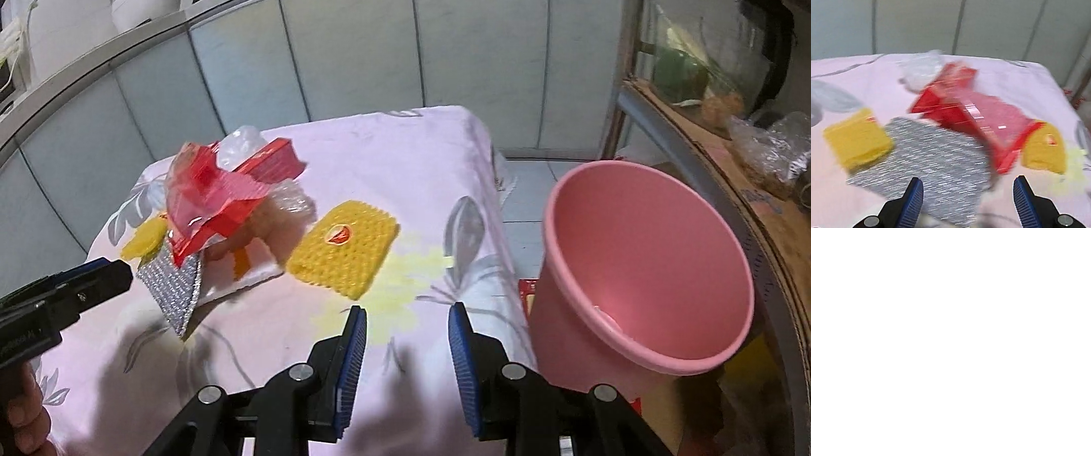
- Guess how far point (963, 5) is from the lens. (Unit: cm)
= 85.6
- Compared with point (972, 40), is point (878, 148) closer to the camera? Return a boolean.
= True
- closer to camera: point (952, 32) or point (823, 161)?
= point (823, 161)
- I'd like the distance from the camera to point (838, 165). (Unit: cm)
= 19.9
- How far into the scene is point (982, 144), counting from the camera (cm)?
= 18.7
